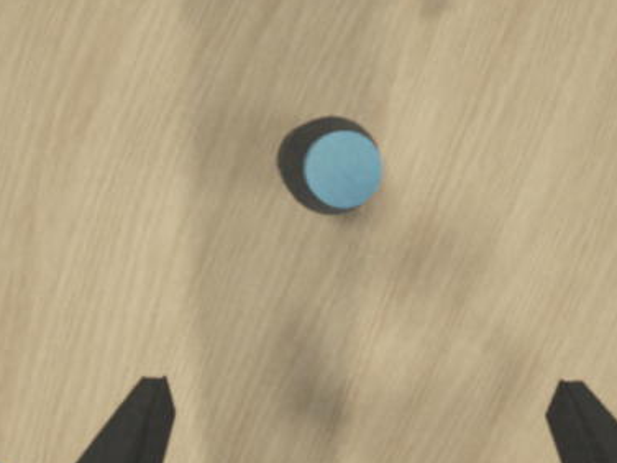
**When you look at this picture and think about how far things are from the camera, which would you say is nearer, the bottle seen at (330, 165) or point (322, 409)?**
the bottle seen at (330, 165)

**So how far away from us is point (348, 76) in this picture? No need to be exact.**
322 mm

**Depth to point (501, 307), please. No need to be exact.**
356 mm

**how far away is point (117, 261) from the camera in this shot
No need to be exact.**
327 mm

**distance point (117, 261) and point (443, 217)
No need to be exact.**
209 mm

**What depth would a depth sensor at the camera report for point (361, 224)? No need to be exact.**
337 mm

